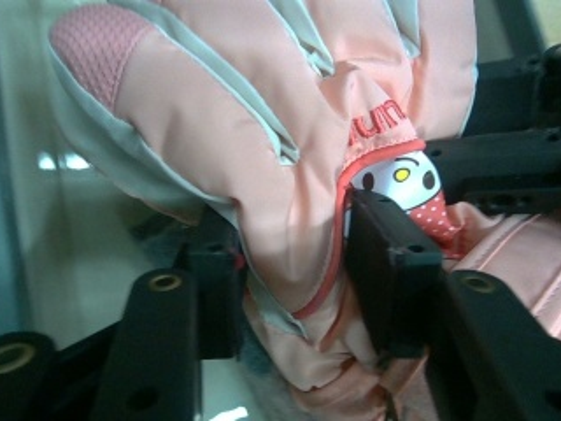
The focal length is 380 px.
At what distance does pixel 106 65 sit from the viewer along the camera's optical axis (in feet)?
0.257

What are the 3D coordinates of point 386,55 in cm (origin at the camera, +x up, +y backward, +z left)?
(4.7, -11.5, -3.2)

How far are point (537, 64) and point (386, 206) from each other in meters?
0.069

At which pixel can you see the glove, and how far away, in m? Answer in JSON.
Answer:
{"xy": [277, 132], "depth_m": 0.092}

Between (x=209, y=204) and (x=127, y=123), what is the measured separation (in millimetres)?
26

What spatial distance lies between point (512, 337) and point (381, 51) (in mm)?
90

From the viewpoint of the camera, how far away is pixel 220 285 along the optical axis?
7.4 centimetres

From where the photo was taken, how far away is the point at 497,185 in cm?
9.1

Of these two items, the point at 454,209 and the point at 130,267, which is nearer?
the point at 454,209

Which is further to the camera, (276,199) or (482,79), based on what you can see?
(482,79)

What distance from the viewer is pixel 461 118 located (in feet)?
0.385

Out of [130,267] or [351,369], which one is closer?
[351,369]

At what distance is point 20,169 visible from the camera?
137 mm

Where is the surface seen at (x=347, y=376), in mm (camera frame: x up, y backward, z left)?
(-43, -99, -17)

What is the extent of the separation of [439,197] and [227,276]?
57 millimetres

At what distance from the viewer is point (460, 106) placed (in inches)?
4.53

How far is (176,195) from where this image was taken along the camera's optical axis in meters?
0.094

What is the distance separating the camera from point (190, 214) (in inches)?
3.85
